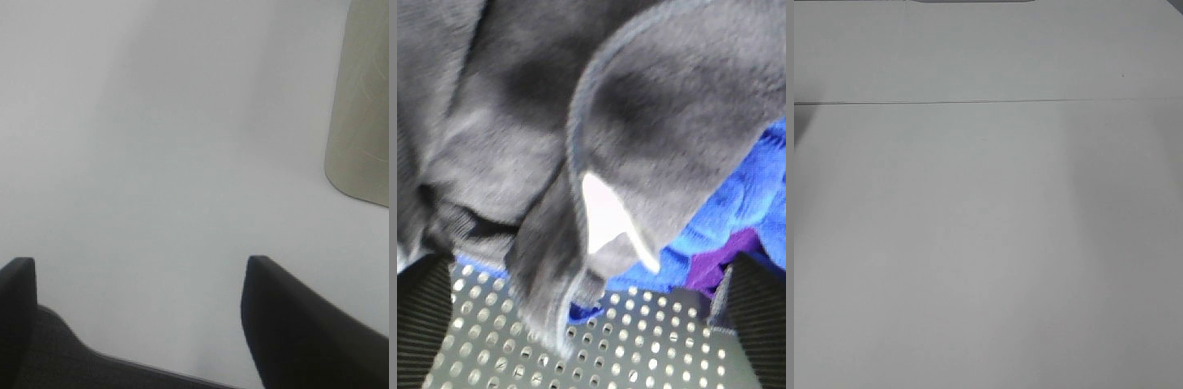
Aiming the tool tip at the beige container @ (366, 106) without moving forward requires 168 mm right and 17 mm up.
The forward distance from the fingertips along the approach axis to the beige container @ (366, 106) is 191 mm.
